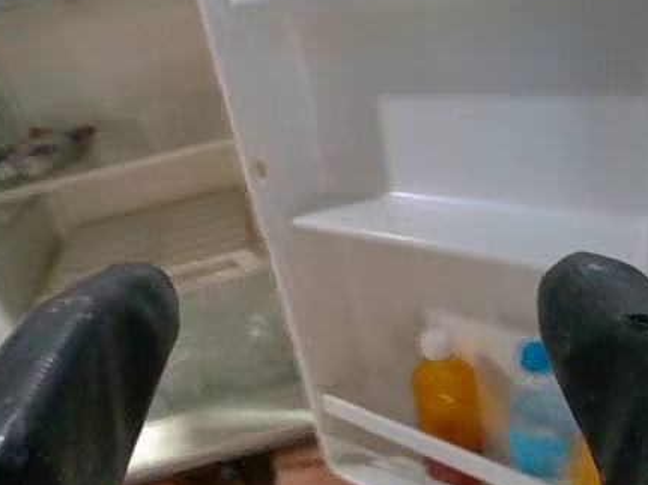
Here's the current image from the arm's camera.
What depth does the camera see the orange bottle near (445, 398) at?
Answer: 0.590 m
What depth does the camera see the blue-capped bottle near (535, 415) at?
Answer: 0.520 m
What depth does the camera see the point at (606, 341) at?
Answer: 0.079 m
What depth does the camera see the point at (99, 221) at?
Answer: 0.991 m
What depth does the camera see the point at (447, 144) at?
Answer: 0.508 m
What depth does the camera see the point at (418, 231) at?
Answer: 0.503 m
